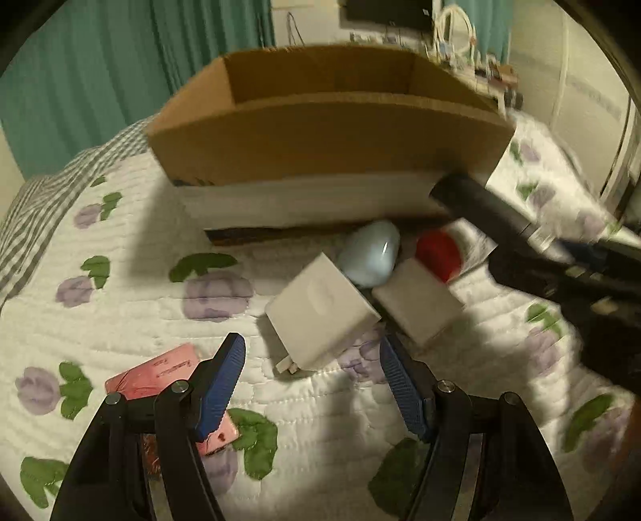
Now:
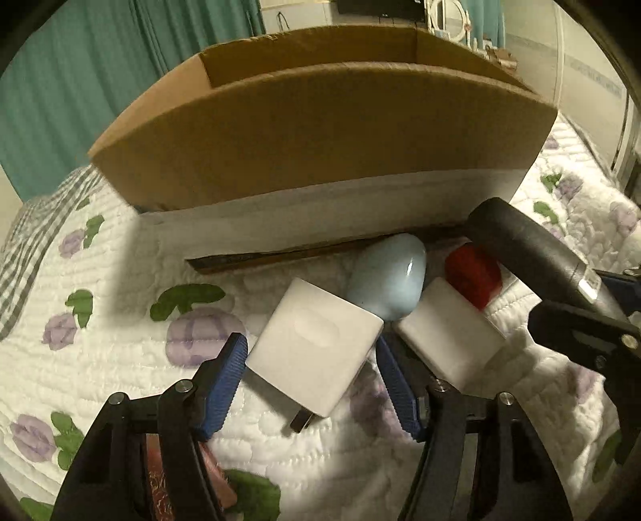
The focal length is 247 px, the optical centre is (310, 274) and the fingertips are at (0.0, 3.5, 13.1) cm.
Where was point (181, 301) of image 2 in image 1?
[198, 266]
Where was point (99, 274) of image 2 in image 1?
[116, 243]
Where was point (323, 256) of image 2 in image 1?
[319, 235]
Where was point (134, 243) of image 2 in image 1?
[152, 218]
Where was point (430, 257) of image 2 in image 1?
[404, 240]
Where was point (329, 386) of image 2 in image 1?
[322, 345]
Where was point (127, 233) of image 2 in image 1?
[145, 209]
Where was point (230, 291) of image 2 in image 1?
[241, 260]
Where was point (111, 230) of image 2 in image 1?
[130, 206]
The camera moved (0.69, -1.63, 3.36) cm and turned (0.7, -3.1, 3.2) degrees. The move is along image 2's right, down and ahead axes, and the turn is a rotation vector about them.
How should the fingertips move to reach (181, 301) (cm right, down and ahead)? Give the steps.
Match in image 1: (198, 266)
Lens distortion: too large to triangulate
Depth: about 13.9 cm
Right of the camera: about -8.1 cm
Down from the camera: about 1.7 cm
From the fingertips = (right, down, depth) - fingertips = (-8.1, 1.7, 13.9) - (0.0, 3.5, 13.1) = (-8.1, -1.8, 0.8) cm
Between the fingers? no
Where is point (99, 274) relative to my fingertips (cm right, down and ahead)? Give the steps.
Match in image 1: (116, 243)
Lens distortion: too large to triangulate
Depth: about 14.6 cm
Right of the camera: about -17.2 cm
Down from the camera: about 0.0 cm
From the fingertips = (right, down, depth) - fingertips = (-17.2, 0.0, 14.6) - (0.0, 3.5, 13.1) = (-17.2, -3.5, 1.5) cm
Between the fingers? no
